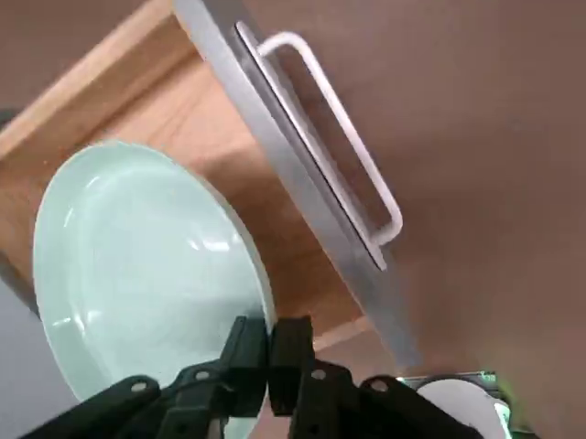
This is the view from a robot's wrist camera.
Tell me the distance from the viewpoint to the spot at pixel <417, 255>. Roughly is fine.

Roughly 54 cm.

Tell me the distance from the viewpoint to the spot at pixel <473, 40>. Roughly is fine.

Roughly 43 cm.

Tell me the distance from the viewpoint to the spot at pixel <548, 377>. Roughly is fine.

Roughly 58 cm.

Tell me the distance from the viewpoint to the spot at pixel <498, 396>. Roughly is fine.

Roughly 60 cm.

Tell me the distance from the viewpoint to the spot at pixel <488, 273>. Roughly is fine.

Roughly 53 cm.

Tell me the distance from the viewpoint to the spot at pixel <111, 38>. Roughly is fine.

Roughly 24 cm.

